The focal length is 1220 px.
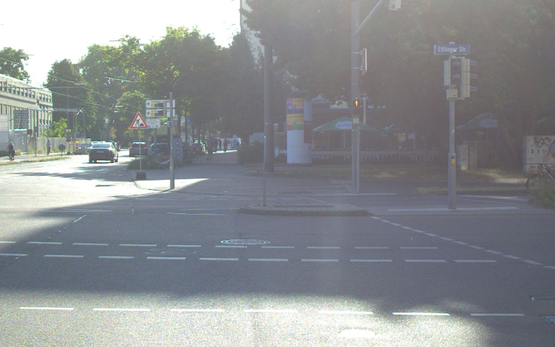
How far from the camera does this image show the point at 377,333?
10401 millimetres

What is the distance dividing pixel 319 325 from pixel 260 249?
23.4 ft

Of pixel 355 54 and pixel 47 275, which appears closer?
pixel 47 275

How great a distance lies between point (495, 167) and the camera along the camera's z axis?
49438 millimetres

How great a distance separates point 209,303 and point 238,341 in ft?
7.68

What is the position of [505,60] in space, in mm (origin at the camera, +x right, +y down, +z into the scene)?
(8121, -3997, 43650)

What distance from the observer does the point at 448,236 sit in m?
20.1

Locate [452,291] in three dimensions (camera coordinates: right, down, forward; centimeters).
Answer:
(191, 128, 1339)

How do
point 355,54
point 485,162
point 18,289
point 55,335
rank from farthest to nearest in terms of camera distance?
point 485,162 > point 355,54 > point 18,289 > point 55,335

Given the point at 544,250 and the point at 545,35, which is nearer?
the point at 544,250

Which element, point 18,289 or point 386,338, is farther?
point 18,289

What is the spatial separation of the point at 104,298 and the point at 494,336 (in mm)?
4086

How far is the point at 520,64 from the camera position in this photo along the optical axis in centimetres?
4474

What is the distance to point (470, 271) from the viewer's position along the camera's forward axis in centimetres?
1541

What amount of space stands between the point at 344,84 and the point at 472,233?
25.3m

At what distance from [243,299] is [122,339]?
284cm

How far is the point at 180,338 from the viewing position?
9.88 m

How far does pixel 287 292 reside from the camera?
13095 mm

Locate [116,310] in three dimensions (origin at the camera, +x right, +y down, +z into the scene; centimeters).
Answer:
(-150, 127, 1138)

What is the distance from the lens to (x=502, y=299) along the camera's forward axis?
12741 millimetres

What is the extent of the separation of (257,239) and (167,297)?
280 inches

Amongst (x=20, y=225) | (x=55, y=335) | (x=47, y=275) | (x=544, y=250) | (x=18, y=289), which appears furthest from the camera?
(x=20, y=225)

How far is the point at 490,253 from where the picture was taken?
17772 millimetres
